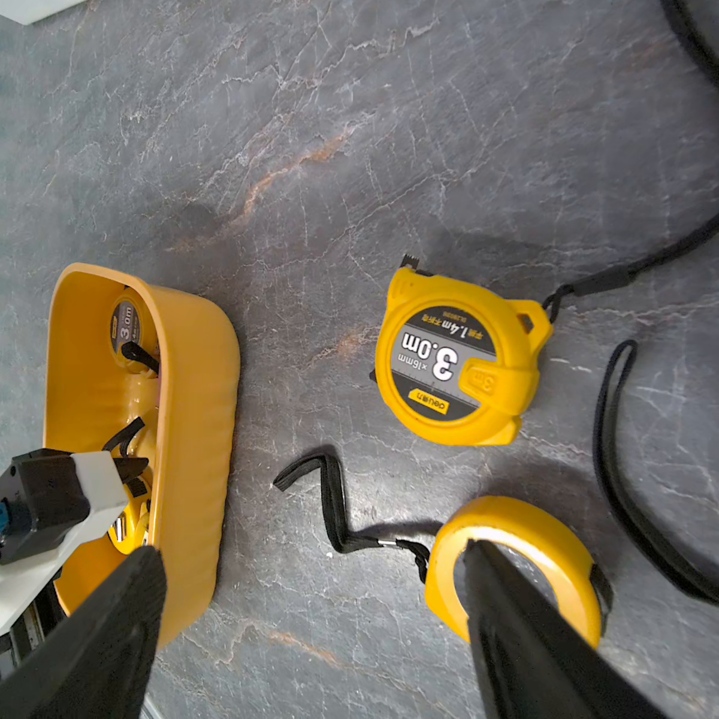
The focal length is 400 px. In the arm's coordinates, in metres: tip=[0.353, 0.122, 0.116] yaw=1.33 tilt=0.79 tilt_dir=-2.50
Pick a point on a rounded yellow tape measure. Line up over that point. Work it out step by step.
Rounded yellow tape measure: pixel (504, 520)
Going straight down, the gripper lands at: (462, 468)
Gap right in the picture ≈ 0.023 m
Gap up in the picture ≈ -0.008 m
Picture right, in the arm's axes = (cos(yaw), sin(yaw)) = (cos(1.33), sin(1.33)) = (0.238, 0.971)
Picture up, in the arm's axes = (-sin(yaw), cos(yaw)) = (-0.971, 0.238)
Move = gap right * picture right + gap up * picture up = 0.023 * (0.238, 0.971) + (-0.008) * (-0.971, 0.238) = (0.013, 0.020) m
Target = tip + move = (0.353, 0.122) + (0.013, 0.020) = (0.366, 0.142) m
Length of the move = sqrt(0.013^2 + 0.020^2) = 0.024 m
Lined up already (within 0.02 m)? 0.024 >= 0.02, so no
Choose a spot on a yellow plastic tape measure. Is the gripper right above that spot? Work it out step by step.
Yellow plastic tape measure: pixel (459, 340)
Going straight down, the gripper lands at: (462, 468)
Gap right in the picture ≈ 0.009 m
Gap up in the picture ≈ 0.054 m
Picture right, in the arm's axes = (cos(yaw), sin(yaw)) = (cos(1.33), sin(1.33)) = (0.238, 0.971)
Picture up, in the arm's axes = (-sin(yaw), cos(yaw)) = (-0.971, 0.238)
Move = gap right * picture right + gap up * picture up = 0.009 * (0.238, 0.971) + 0.054 * (-0.971, 0.238) = (-0.050, 0.022) m
Target = tip + move = (0.353, 0.122) + (-0.050, 0.022) = (0.303, 0.144) m
Length of the move = sqrt((-0.050)^2 + 0.022^2) = 0.055 m
Lined up (within 0.02 m)? 0.055 >= 0.02, so no
